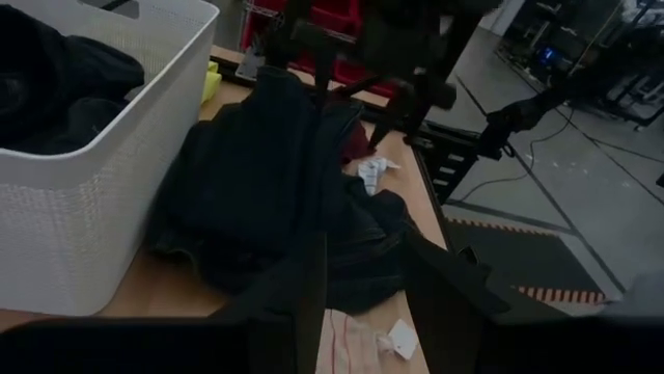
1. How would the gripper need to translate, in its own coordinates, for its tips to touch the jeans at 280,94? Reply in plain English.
The fingertips need to go 9.0 centimetres left, 2.0 centimetres up and 41.0 centimetres forward.
